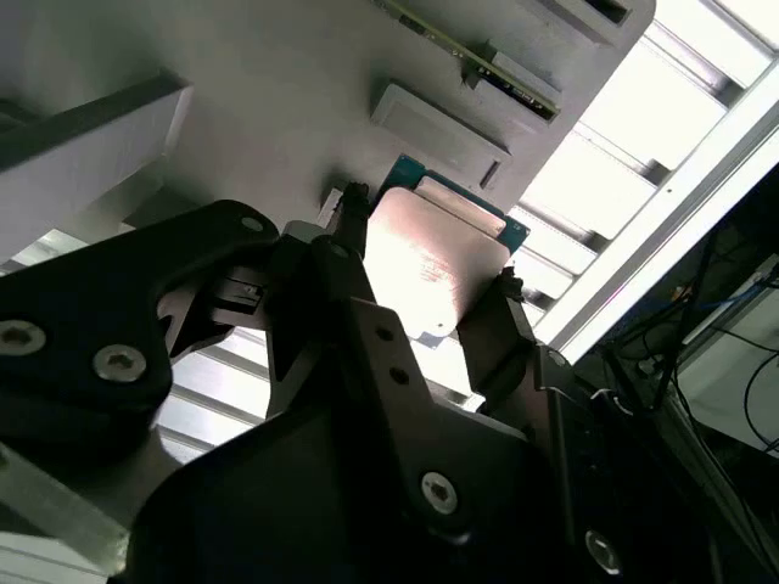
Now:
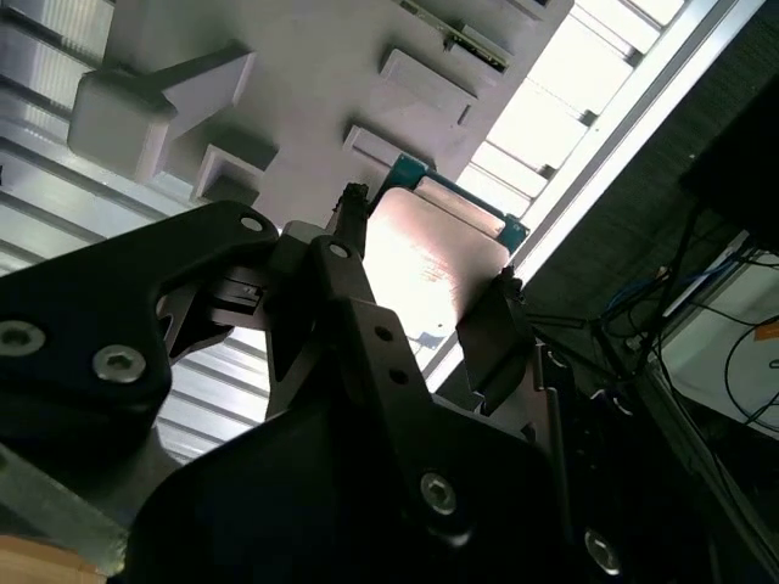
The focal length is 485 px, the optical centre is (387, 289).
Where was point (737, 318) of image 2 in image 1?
[759, 343]
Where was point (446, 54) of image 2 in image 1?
[465, 90]
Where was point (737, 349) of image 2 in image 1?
[757, 376]
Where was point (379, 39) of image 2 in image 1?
[368, 70]
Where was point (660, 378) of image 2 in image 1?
[676, 406]
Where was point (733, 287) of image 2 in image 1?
[756, 311]
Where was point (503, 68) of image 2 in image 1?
[550, 115]
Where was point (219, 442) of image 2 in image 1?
hidden
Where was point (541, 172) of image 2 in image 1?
[585, 240]
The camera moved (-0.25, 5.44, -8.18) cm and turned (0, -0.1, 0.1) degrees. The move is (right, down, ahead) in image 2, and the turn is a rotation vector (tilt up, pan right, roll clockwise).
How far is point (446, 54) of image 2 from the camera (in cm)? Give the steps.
Match in image 1: (465, 90)
Lens distortion: small
Corrected for the turn = (465, 90) rotated by (0, 0.1, -0.1) degrees = (466, 90)
Shift in y = 90 - 54 = 36 px
Pixels from centre = 90 - 289 = -199 px
Depth = (focal length * move down - pixels from centre * move ahead) / shift = (485 * 5.44 - (-199) * (-8.18)) / 36 = (2638.4 - 1627.82) / 36 = 1010.58 / 36 = 28.1 cm
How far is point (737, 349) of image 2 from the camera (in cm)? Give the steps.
Match in image 1: (757, 376)
Lens distortion: small
Corrected for the turn = (757, 376) rotated by (0, 0.1, -0.1) degrees = (758, 375)
Shift in y = 375 - 349 = 26 px
Pixels from centre = 375 - 289 = 86 px
Depth = (focal length * move down - pixels from centre * move ahead) / shift = (485 * 5.44 - 86 * (-8.18)) / 26 = (2638.4 - (-703.48)) / 26 = 3341.88 / 26 = 128.5 cm
